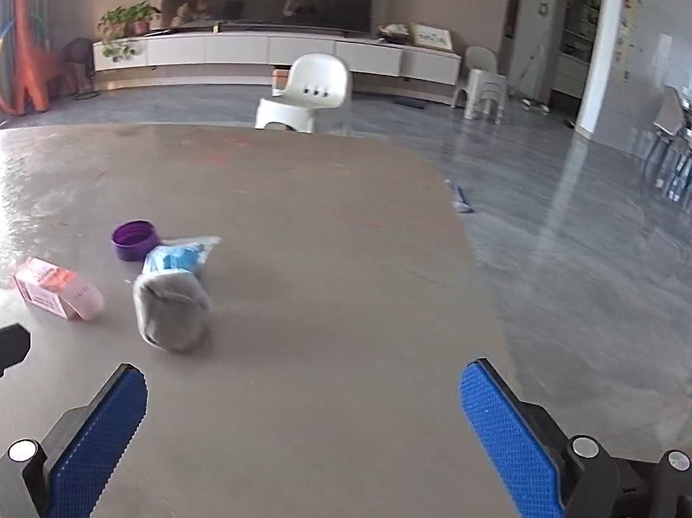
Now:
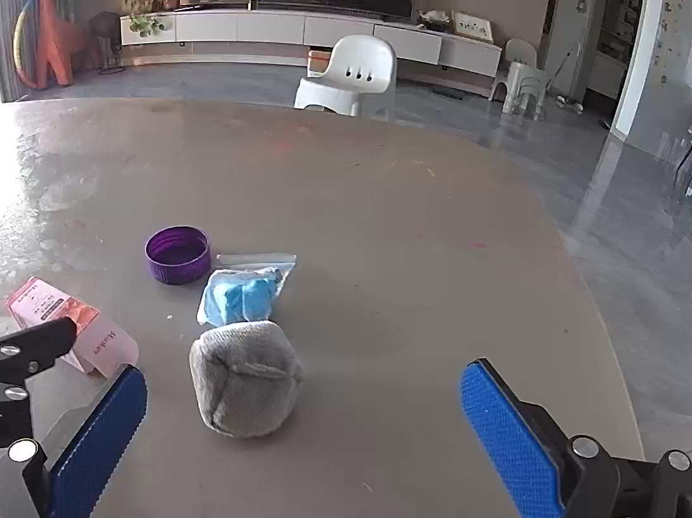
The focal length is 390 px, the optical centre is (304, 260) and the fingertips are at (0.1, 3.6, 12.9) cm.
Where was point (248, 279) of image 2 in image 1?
[179, 249]
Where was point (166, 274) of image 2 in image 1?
[126, 253]
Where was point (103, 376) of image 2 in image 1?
[80, 319]
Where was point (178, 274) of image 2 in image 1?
[135, 252]
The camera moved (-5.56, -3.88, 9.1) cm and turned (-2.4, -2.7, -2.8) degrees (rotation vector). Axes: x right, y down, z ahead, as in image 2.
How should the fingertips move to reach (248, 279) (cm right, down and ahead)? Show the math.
In image 1: (179, 249)
Lens distortion: small
With the camera's turn undone = (179, 249) rotated by (2.4, 2.7, 2.8) degrees = (200, 227)
Parallax in y = 227 − 279 = -52 px
Pixels from centre = 227 − 260 = -33 px
Depth = (focal length × move down − pixels from centre × move ahead) ÷ parallax = (390 × (-3.88) − (-33) × 9.1) ÷ (-52) = (-1513.2 − (-300.3)) ÷ (-52) = -1212.9 ÷ (-52) = 23.3 cm
Right of the camera = (x − centre x) × depth ÷ focal length = (248 − 304) × 23.3 ÷ 390 = -3.3 cm
Down from the camera = (y − centre y) × depth ÷ focal length = (279 − 260) × 23.3 ÷ 390 = 1.1 cm
From the fingertips = (right, down, depth) − fingertips = (-3.3, 1.1, 23.3) − (0.1, 3.6, 12.9) = (-3.4, -2.5, 10.4) cm
Would the fingertips close on that exact spot? no
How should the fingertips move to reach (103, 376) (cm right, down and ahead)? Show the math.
In image 1: (80, 319)
Lens distortion: too large to triangulate
Estimated depth ≈ 19.5 cm
Right of the camera ≈ -11.5 cm
Down from the camera ≈ 6.7 cm
From the fingertips = (right, down, depth) − fingertips = (-11.5, 6.7, 19.5) − (0.1, 3.6, 12.9) = (-11.6, 3.1, 6.6) cm
Would the fingertips close on that exact spot? no
